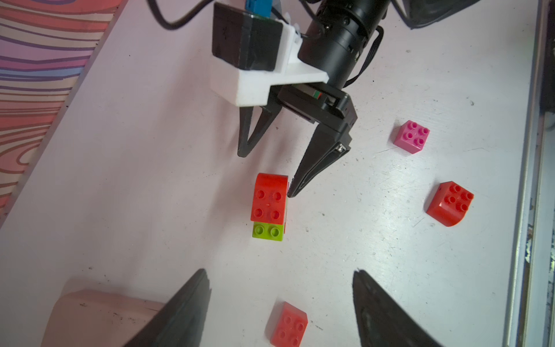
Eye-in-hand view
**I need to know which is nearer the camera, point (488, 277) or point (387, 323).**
point (387, 323)

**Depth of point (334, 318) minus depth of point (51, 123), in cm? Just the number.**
-8.1

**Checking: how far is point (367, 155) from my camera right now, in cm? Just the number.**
28.8

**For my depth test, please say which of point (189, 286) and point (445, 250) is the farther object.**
point (445, 250)

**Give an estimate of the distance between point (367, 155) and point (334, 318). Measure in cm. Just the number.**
21.1

